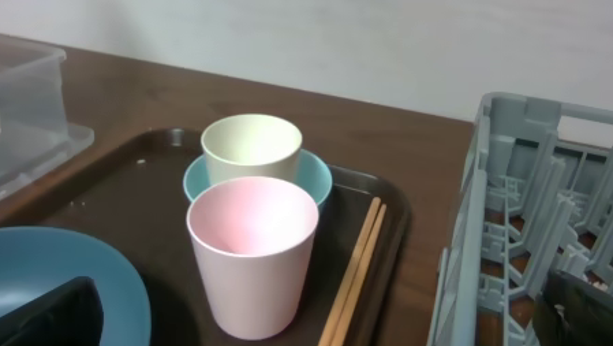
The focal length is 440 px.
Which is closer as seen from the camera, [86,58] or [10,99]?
[10,99]

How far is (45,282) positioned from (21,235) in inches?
1.35

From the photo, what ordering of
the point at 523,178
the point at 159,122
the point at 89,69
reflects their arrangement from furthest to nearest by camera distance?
1. the point at 89,69
2. the point at 159,122
3. the point at 523,178

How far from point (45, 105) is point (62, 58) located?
0.05 meters

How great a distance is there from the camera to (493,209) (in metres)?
0.41

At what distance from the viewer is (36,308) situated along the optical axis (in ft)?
0.26

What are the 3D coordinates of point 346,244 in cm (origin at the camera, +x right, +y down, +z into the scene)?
(3.3, 5.8, 37.0)

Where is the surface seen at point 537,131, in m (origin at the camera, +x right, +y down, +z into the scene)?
(0.220, -0.039, 0.416)

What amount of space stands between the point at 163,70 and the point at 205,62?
0.07 meters

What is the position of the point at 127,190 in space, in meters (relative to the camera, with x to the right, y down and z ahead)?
(-0.168, 0.016, 0.419)

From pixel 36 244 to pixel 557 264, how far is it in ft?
1.19

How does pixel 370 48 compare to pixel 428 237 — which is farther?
pixel 370 48

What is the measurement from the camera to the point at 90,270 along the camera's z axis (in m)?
0.28

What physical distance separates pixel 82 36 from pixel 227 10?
0.30 meters

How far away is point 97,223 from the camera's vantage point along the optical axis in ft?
1.24

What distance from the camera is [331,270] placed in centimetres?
34.5

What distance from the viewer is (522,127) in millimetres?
419

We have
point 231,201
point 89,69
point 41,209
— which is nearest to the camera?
point 231,201

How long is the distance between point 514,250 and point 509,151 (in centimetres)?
11.8

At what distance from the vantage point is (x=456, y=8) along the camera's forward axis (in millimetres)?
534

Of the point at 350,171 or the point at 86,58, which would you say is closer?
the point at 350,171

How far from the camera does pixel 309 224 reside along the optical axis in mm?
264

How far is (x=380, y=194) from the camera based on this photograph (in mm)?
427
